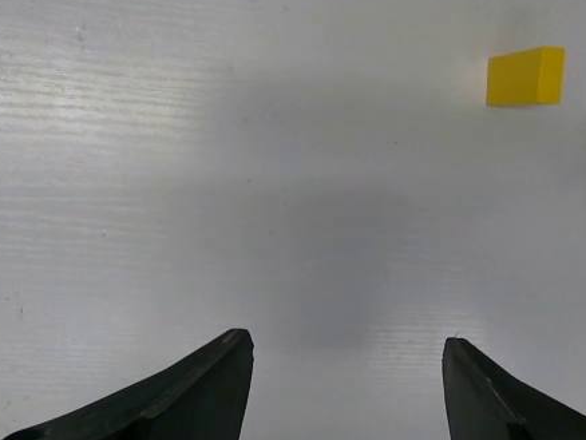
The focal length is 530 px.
Prompt: Not the length, the width: how wide is the narrow yellow block at [527, 76]? Tell me briefly.
Response: Roughly 2.6 centimetres.

Prompt: how far away is the narrow yellow block at [527, 76] from the camera in this shot
Tell me briefly.
Response: 24.9 centimetres, roughly.

